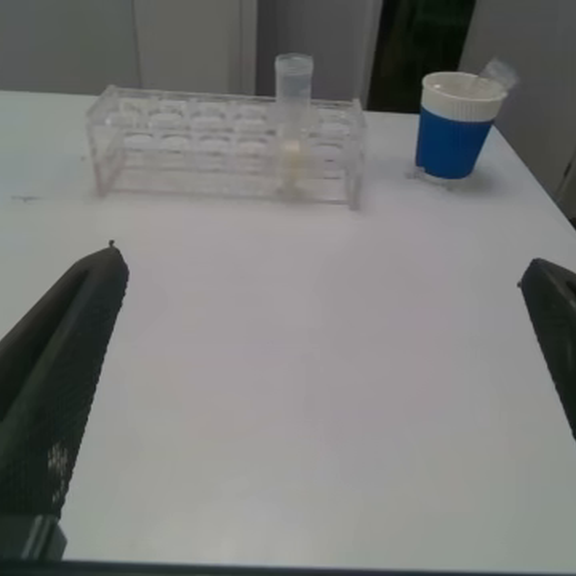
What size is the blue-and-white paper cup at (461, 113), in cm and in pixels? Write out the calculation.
Actual span ≈ 10.0 cm
Edges: (455, 178), (466, 74)
Span in pixels = √((466 − 455)² + (178 − 74)²) = 105 px
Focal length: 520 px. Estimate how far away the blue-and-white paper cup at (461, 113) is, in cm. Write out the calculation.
Depth = focal length × actual span / span in pixels = 520 × 10.0 / 105 = 49.5 cm
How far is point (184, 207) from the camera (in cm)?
46.3
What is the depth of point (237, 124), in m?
0.478
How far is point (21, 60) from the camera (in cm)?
130.2
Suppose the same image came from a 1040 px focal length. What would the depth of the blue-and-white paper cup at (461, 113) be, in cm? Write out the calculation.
Depth = focal length × actual span / span in pixels = 1040 × 10.0 / 105 = 99.0 cm
